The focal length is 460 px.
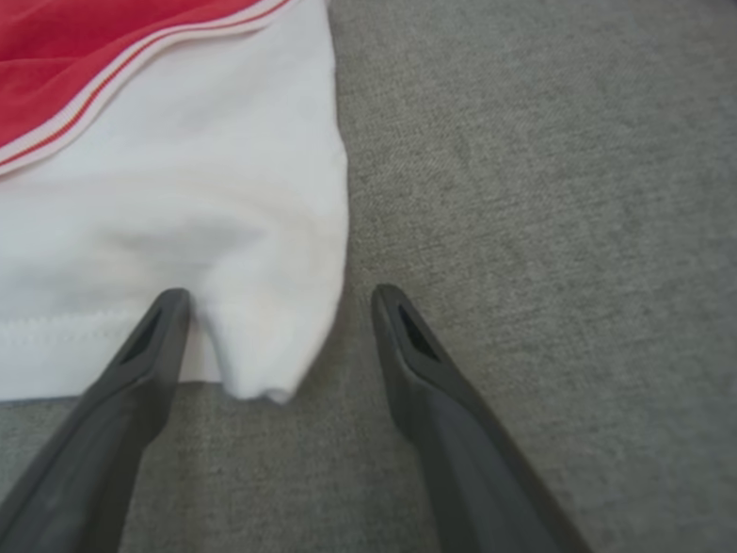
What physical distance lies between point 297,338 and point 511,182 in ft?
0.193

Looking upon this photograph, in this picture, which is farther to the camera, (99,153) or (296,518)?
(99,153)

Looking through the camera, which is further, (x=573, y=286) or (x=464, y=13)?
(x=464, y=13)

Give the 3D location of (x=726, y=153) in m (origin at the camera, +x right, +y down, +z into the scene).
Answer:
(0.074, -0.026, 0.106)

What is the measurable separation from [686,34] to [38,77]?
179mm

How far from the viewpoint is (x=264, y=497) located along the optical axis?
0.256 feet

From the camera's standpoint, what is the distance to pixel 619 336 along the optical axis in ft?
0.293

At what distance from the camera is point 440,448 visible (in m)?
0.075

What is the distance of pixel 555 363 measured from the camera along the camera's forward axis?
0.088 m

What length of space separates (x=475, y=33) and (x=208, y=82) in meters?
0.076

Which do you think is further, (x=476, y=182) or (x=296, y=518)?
(x=476, y=182)

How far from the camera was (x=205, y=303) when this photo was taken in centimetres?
9.9

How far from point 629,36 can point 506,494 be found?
118 millimetres

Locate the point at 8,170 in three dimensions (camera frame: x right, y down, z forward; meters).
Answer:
(-0.100, -0.030, 0.115)

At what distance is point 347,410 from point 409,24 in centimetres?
11.6

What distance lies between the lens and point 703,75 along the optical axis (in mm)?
118

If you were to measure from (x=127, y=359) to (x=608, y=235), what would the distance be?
0.319ft

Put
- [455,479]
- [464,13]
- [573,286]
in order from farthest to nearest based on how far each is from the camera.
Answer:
[464,13] → [573,286] → [455,479]

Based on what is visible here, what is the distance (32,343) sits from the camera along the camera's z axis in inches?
3.80

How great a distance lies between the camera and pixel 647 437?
0.080 meters

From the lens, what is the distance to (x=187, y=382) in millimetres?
92

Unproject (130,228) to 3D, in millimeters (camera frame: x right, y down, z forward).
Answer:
(-55, -11, 101)

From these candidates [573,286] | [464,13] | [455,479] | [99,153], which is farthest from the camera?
[464,13]
